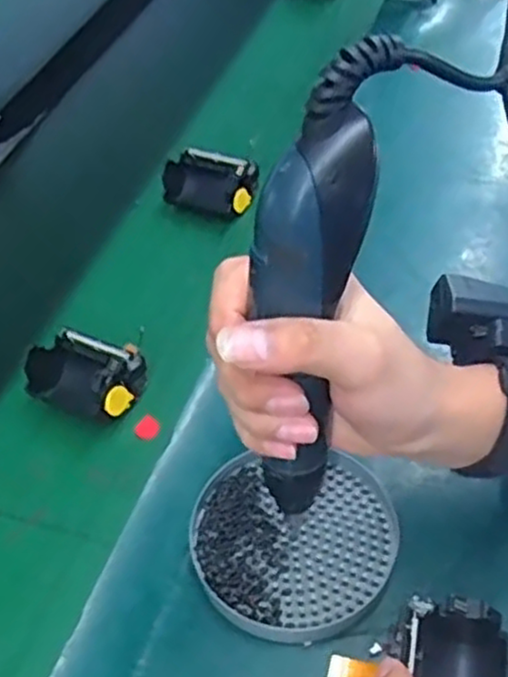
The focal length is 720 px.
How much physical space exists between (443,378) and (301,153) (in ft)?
0.411

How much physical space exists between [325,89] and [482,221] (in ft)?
1.240

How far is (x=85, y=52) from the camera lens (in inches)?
33.05

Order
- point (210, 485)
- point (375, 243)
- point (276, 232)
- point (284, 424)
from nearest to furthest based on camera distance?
point (276, 232)
point (284, 424)
point (210, 485)
point (375, 243)

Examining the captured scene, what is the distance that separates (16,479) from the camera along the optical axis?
0.465 m

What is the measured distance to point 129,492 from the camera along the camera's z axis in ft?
1.490

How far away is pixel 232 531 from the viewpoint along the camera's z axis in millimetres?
405

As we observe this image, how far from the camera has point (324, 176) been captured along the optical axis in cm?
25.5

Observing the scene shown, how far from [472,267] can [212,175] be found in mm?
234

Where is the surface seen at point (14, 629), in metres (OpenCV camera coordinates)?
(-0.139, 0.168, 0.404)

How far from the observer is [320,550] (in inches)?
15.58

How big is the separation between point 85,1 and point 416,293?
2.703ft

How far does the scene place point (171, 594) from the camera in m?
0.393

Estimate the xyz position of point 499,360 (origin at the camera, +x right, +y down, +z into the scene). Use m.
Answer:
(0.119, 0.011, 0.352)

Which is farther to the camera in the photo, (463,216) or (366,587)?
(463,216)

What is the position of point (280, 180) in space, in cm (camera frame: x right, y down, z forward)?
(0.9, -5.5, 26.0)

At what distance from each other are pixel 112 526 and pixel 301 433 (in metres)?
0.185

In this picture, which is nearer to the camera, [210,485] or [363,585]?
[363,585]

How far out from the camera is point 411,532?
1.325ft

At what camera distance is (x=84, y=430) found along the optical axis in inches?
18.98

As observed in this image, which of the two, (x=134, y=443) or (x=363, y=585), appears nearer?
(x=363, y=585)

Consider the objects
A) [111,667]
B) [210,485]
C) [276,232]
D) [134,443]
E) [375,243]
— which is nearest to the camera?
[276,232]

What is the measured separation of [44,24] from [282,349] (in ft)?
3.458
